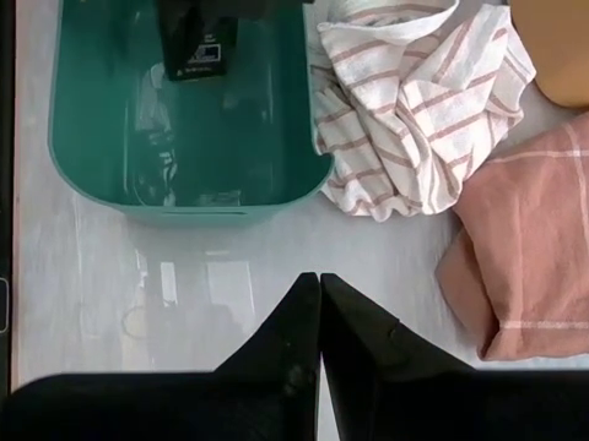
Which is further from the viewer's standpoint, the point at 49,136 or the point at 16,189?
the point at 16,189

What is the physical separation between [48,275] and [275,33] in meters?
0.321

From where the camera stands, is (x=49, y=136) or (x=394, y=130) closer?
(x=49, y=136)

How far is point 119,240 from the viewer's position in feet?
1.163

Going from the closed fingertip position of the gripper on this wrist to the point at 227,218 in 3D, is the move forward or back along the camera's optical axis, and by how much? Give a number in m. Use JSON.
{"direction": "forward", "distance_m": 0.261}

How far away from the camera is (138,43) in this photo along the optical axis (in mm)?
397

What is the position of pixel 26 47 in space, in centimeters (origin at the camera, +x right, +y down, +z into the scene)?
(-26.5, -17.1, 38.2)

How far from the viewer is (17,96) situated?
1.209ft

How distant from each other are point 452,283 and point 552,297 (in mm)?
90

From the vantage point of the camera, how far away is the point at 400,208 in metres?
0.382

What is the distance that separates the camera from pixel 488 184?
404 mm

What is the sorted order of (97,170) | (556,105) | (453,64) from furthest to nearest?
(556,105) > (453,64) > (97,170)

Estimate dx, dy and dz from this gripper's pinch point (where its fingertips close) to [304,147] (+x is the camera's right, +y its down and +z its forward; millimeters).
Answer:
(1, -80, 228)

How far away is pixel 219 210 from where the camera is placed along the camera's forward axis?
0.255 meters

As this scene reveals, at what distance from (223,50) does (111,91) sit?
11.5cm

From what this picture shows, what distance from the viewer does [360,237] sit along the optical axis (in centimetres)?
39.8

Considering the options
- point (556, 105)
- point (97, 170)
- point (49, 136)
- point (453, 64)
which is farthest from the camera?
point (556, 105)

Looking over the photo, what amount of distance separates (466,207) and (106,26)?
0.378 m

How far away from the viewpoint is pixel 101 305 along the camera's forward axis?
338mm

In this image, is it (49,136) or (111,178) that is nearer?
(49,136)

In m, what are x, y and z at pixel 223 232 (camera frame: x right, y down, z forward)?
(-0.067, 0.011, 0.374)

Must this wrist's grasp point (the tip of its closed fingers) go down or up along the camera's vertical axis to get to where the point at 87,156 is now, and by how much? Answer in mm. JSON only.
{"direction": "up", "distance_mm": 68}

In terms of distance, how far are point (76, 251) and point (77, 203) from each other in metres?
0.044

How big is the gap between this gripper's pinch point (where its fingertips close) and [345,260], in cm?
28.5

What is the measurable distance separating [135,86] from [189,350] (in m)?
0.259

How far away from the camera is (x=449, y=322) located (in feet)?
1.297

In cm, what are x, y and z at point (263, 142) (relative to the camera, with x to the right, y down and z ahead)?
(-3.2, -7.8, 40.0)
